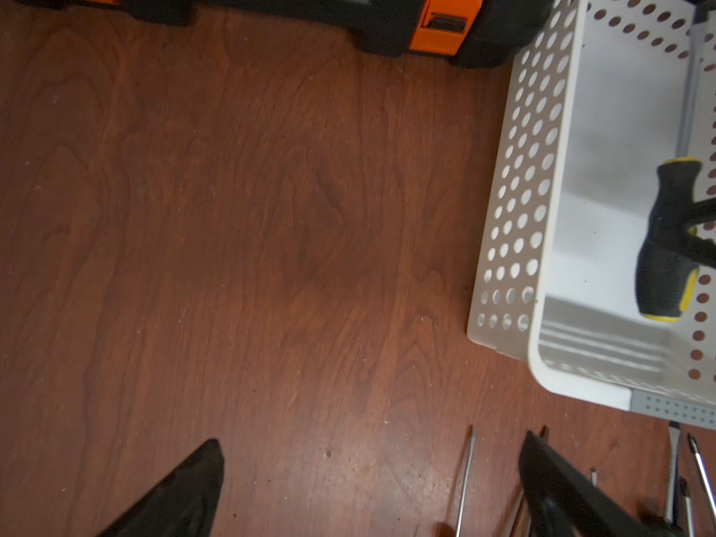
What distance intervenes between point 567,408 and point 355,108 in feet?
0.93

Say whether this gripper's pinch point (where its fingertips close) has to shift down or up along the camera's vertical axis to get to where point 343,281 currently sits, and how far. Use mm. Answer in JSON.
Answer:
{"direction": "up", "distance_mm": 43}

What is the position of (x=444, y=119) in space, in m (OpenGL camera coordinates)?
(0.071, 0.113, -0.243)

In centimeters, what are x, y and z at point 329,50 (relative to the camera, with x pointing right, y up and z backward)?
(-2.1, 15.7, -23.6)

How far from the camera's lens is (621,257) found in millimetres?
251

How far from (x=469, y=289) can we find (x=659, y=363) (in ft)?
0.60

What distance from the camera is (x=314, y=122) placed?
230mm

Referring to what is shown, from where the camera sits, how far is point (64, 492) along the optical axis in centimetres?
18.9

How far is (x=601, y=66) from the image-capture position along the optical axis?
0.872ft

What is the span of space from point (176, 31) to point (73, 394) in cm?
23.5

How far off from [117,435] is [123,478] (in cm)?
2.5

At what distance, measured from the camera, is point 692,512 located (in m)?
0.24

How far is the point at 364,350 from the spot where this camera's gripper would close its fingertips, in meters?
0.13

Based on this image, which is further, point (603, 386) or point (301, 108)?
point (301, 108)

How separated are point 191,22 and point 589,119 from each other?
1.077 ft

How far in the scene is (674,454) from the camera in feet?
0.80

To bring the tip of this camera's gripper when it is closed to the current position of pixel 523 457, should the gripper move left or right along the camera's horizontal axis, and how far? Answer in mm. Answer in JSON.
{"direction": "right", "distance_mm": 46}

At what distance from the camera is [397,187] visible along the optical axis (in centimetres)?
23.3

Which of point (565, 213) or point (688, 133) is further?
point (688, 133)

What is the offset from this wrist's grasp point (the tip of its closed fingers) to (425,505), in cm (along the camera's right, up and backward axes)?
(4.5, -11.0, -12.2)

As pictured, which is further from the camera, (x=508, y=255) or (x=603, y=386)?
(x=508, y=255)

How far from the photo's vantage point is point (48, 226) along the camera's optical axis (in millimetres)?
202

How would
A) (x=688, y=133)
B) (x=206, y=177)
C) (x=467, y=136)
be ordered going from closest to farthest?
(x=206, y=177) < (x=467, y=136) < (x=688, y=133)

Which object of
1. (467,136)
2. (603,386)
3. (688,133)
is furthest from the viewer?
(688,133)

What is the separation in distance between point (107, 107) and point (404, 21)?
0.20 m

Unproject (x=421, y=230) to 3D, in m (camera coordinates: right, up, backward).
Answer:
(0.050, 0.028, -0.232)

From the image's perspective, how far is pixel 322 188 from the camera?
0.742ft
